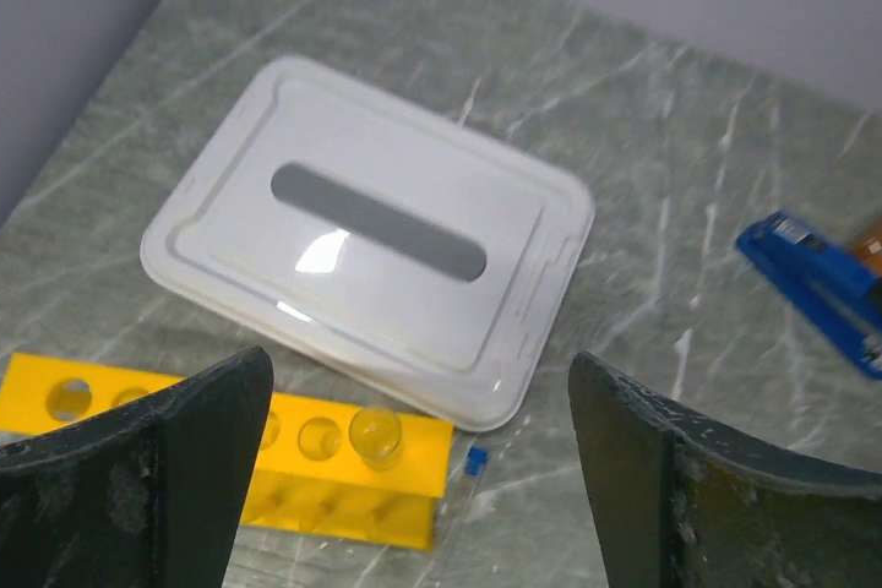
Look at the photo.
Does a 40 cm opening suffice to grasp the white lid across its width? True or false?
True.
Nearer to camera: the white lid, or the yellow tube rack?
yellow tube rack
